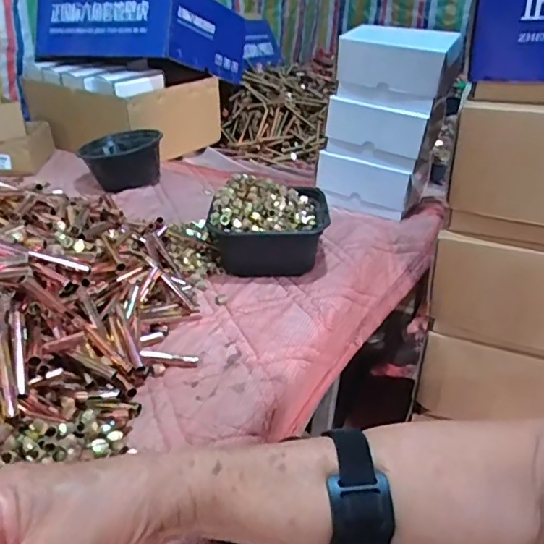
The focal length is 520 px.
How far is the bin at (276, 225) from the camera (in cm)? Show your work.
Edge pixels: (206, 221), (330, 221)
Real span ≈ 18.0 cm
Span in pixels = 330 − 206 = 124 px
Distance = focal length × real span / span in pixels = 520 × 18.0 / 124 = 75.5 cm
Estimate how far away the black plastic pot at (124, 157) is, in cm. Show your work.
Edge pixels: (77, 155), (159, 155)
Real span ≈ 15.8 cm
Span in pixels = 159 − 77 = 82 px
Distance = focal length × real span / span in pixels = 520 × 15.8 / 82 = 100.2 cm
